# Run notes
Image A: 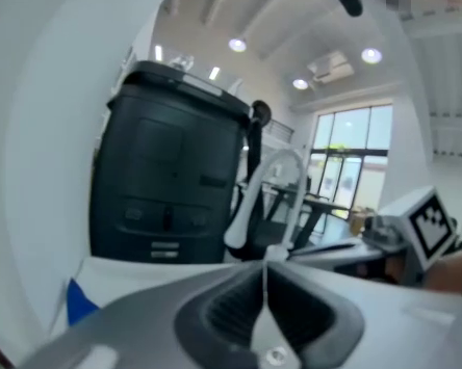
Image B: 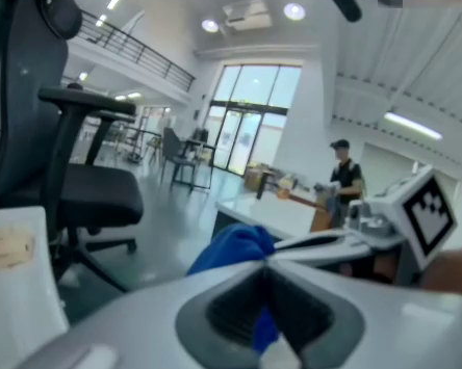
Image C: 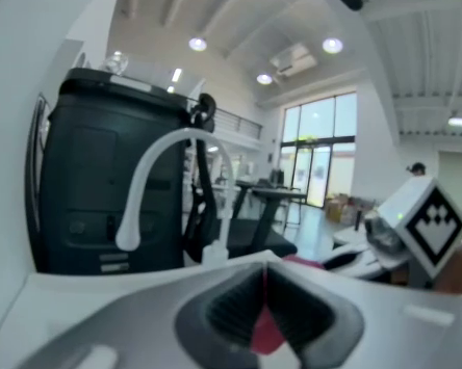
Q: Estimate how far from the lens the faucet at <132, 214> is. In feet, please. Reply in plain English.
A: About 0.6 feet from the camera.
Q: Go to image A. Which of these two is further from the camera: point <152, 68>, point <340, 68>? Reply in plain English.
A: Point <340, 68> is deeper.
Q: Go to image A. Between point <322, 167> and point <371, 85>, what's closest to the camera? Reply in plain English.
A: The nearer one is point <371, 85>.
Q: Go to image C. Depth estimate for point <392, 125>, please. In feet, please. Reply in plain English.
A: 6.4 feet.
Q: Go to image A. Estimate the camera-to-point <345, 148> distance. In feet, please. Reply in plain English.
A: 14.0 feet, roughly.
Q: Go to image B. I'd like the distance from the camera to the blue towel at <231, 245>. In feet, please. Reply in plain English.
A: About 0.4 feet.
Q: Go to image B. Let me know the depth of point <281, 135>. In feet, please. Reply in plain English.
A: 12.7 feet.
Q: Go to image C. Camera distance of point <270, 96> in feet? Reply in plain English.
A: Close to 18.6 feet.
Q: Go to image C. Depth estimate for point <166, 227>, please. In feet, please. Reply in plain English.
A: It's 1.9 feet away.
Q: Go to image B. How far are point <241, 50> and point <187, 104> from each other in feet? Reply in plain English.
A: roughly 8.9 feet
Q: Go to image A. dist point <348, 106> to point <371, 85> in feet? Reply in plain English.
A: It comes to 3.8 feet.
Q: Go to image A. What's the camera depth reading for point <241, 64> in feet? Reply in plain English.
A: About 15.4 feet.
